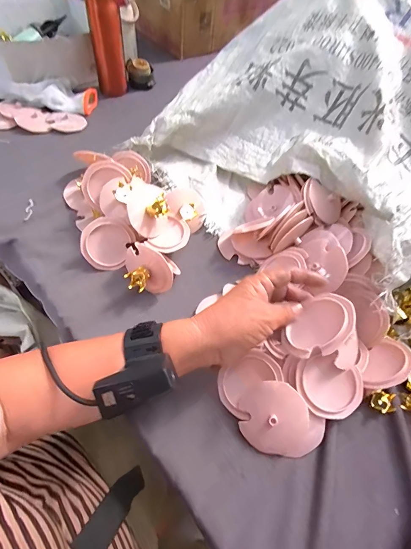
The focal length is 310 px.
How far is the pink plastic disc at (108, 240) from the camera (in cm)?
45.6
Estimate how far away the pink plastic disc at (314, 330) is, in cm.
30.0
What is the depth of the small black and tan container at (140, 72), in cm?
77.2
